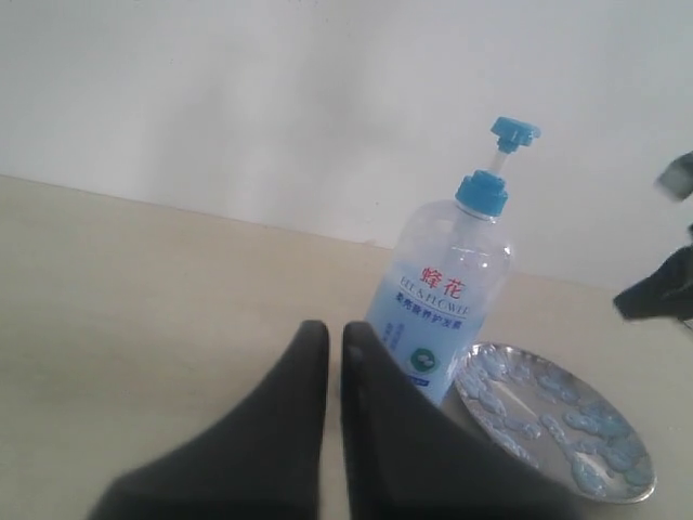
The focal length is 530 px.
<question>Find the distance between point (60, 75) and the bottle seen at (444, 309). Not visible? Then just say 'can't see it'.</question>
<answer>45.3cm</answer>
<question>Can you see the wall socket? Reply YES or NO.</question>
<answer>NO</answer>
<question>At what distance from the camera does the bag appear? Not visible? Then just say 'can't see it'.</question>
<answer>can't see it</answer>
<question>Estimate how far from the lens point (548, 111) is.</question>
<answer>69.4cm</answer>
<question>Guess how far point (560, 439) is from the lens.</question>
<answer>46.6cm</answer>
